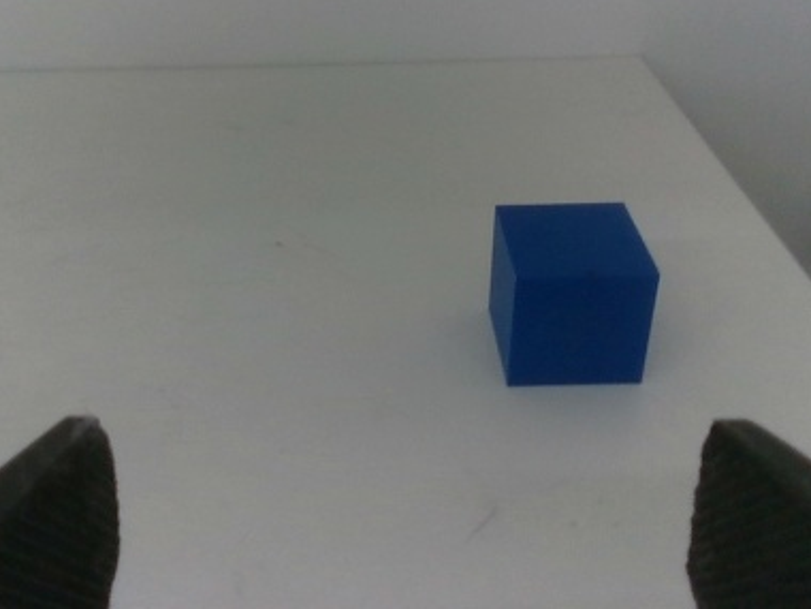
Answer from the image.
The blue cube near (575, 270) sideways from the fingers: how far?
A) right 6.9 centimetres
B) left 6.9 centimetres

A

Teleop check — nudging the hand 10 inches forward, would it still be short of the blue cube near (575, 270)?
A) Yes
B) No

B

